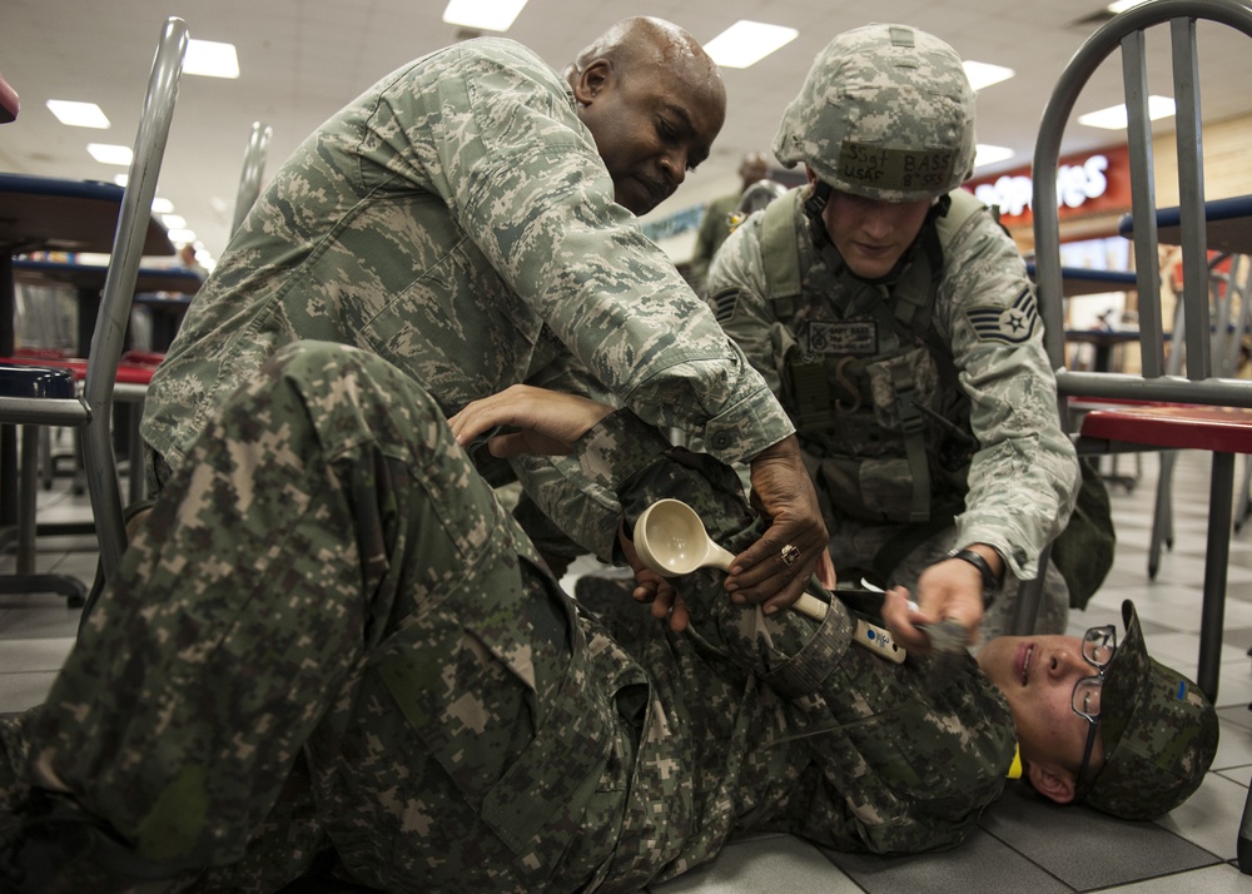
(1) Which has more distance from the camera: the patrol cap located at x=1151, y=733 or the soldier wearing combat helmet located at x=904, y=341?
Solution: The soldier wearing combat helmet.
(2) What's the distance to the combat helmet located at x=882, y=115 from the camera position? (Unit: metres) A rough figure will do.
Solution: About 1.6 meters.
(3) Quick sanity check: the name tape on helmet located at x=895, y=167 more than 0.7 meters out from the camera?
Solution: Yes.
